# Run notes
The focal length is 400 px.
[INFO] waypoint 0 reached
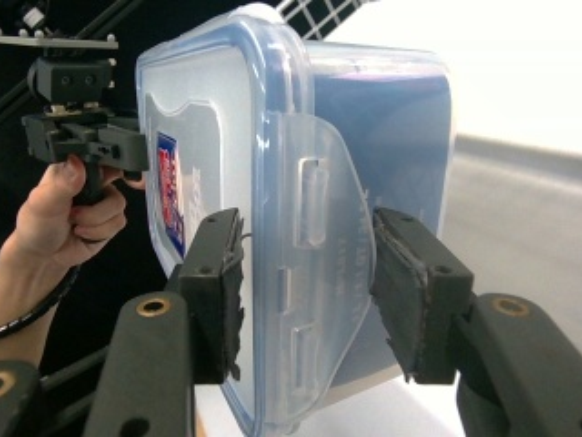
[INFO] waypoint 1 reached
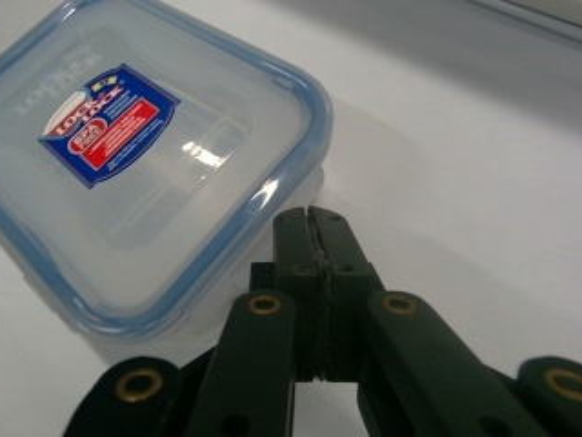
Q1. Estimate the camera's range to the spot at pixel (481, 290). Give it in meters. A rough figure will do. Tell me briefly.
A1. Maybe 0.13 metres.

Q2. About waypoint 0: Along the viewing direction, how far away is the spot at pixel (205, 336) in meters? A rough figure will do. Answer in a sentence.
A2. It's roughly 0.07 metres from the lens.

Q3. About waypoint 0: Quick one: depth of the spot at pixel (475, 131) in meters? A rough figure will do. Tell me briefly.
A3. Approximately 0.47 metres.

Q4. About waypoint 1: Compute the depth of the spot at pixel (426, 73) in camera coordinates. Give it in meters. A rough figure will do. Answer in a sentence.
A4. It's roughly 0.17 metres from the lens.

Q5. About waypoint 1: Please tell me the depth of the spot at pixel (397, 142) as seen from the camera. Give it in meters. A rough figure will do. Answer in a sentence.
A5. The depth is 0.16 metres.

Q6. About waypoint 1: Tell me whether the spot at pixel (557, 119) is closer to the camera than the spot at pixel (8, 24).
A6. Yes.

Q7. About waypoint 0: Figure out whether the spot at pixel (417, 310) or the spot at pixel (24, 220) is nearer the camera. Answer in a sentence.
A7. The spot at pixel (417, 310) is nearer the lens.

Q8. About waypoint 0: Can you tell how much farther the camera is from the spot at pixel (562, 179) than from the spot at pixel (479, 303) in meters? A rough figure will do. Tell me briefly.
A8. 0.29 metres more distance.

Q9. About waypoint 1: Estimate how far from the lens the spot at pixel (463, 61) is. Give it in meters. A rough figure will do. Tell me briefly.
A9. Roughly 0.17 metres from the viewpoint.

